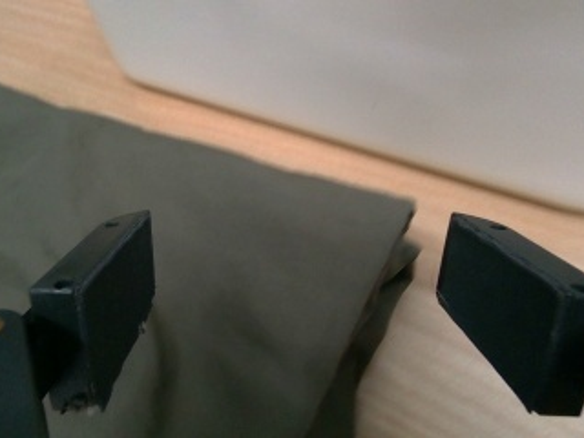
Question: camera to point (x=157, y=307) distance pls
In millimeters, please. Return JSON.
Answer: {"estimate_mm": 112}

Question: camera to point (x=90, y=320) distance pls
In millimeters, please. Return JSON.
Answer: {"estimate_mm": 63}

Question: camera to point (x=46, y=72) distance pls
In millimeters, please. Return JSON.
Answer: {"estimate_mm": 230}

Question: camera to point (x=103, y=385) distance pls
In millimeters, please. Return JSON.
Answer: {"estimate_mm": 66}

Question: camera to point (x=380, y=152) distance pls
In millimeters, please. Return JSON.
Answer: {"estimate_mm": 169}

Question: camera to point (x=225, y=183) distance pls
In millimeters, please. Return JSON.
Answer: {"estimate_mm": 139}

